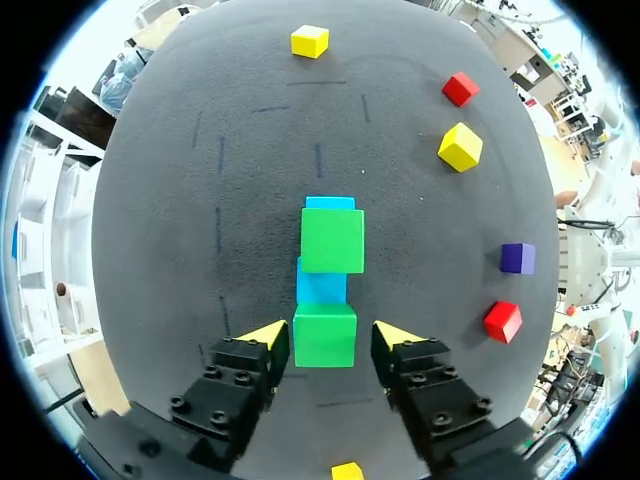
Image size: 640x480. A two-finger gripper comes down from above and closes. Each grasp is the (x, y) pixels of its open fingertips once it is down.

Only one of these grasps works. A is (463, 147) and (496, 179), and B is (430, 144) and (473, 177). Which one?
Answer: B

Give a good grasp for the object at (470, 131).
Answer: [[434, 134], [475, 167]]

